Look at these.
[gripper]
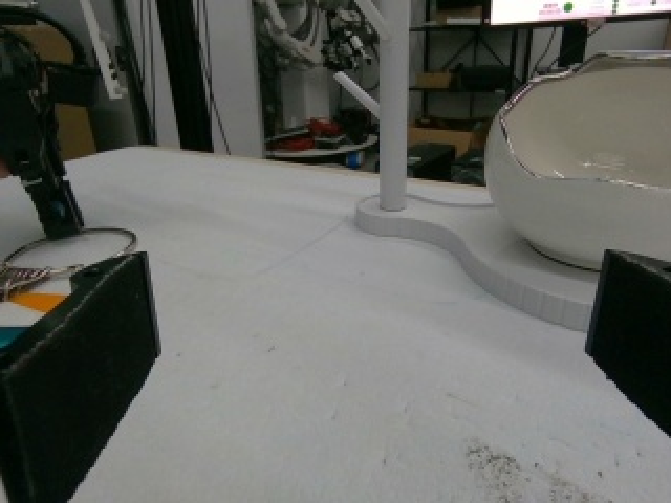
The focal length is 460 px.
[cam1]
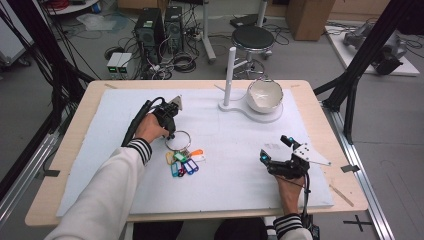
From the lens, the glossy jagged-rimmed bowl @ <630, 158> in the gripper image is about 283 millimeters away.
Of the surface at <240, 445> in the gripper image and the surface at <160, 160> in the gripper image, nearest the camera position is the surface at <240, 445> in the gripper image.
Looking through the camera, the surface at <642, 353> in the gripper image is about 83 millimeters away.
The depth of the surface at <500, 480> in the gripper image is 149 millimeters.
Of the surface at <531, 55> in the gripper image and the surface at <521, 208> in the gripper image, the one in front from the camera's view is the surface at <521, 208> in the gripper image.
